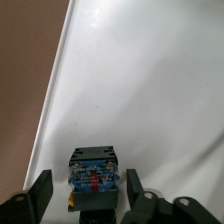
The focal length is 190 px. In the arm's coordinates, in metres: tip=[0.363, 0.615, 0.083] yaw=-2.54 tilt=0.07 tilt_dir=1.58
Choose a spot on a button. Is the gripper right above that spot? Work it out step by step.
Button: pixel (93, 177)
Spot straight below the gripper: (88, 176)
Error right in the image ≈ 0.006 m
Error up in the image ≈ 0.014 m
Image right, in the arm's axes = (cos(yaw), sin(yaw)) = (cos(-2.54), sin(-2.54)) = (-0.824, -0.566)
Image up, in the arm's axes = (-sin(yaw), cos(yaw)) = (0.566, -0.824)
Move = error right × image right + error up × image up = 0.006 × (-0.824, -0.566) + 0.014 × (0.566, -0.824) = (0.003, -0.015) m
Goal = tip + move = (0.363, 0.615) + (0.003, -0.015) = (0.366, 0.600) m
Distance to move = √(0.003² + (-0.015)²) = 0.015 m
Lined up (within 0.02 m)? 0.015 < 0.02, so yes
